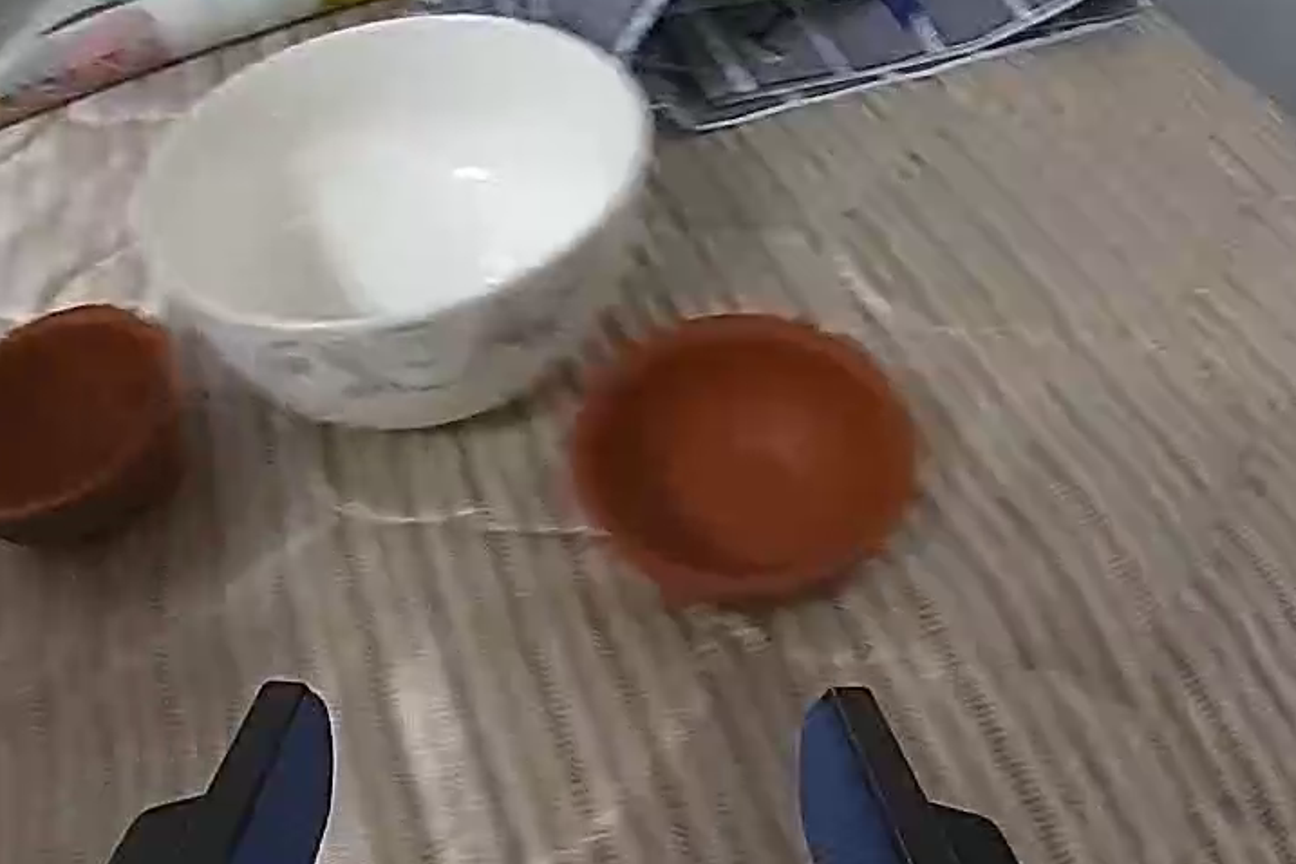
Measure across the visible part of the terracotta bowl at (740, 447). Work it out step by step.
Real size: about 7.1 cm
Edge pixels: (573, 460), (917, 460)
Size in pixels = 917 - 573 = 344 px
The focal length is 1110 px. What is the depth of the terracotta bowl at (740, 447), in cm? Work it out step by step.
Depth = focal length * real size / size in pixels = 1110 * 7.1 / 344 = 22.9 cm
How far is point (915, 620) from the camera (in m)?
0.224
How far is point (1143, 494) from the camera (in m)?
0.237
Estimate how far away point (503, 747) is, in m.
0.217
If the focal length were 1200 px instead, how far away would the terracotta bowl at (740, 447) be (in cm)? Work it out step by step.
Depth = focal length * real size / size in pixels = 1200 * 7.1 / 344 = 24.8 cm
